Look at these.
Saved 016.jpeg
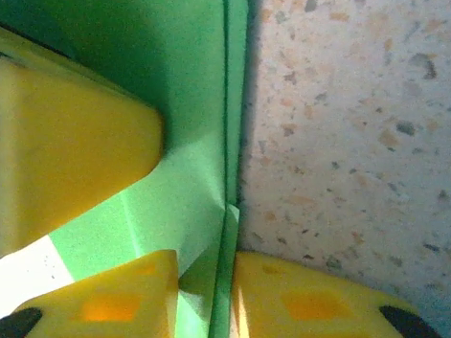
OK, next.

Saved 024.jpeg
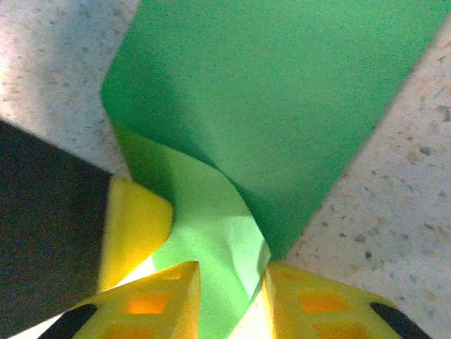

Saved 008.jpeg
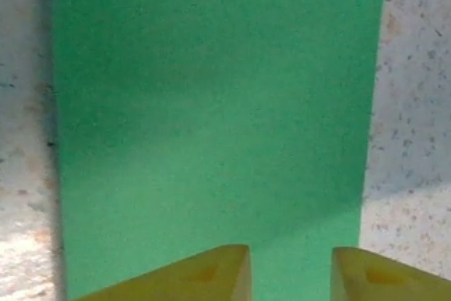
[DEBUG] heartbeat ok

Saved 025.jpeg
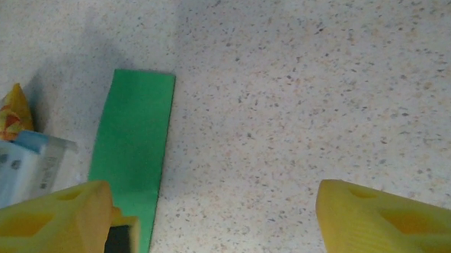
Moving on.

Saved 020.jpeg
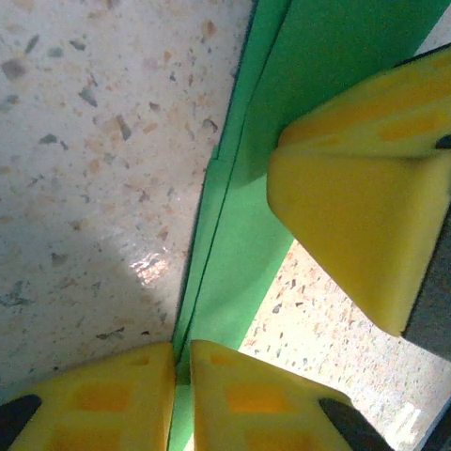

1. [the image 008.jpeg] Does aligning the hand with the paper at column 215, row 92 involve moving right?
no
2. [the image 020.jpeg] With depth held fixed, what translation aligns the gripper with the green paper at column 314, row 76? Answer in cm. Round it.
right: 3 cm / up: 6 cm
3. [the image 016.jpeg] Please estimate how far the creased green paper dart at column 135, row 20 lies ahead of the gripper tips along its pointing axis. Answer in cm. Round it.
~2 cm
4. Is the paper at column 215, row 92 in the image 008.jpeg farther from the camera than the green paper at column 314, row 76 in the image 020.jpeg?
yes
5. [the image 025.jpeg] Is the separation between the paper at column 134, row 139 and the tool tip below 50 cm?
yes
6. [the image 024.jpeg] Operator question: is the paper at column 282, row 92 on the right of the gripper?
yes
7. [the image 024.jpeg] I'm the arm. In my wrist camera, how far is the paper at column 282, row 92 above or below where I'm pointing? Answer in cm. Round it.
up: 6 cm
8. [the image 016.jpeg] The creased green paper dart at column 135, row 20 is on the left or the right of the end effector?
left
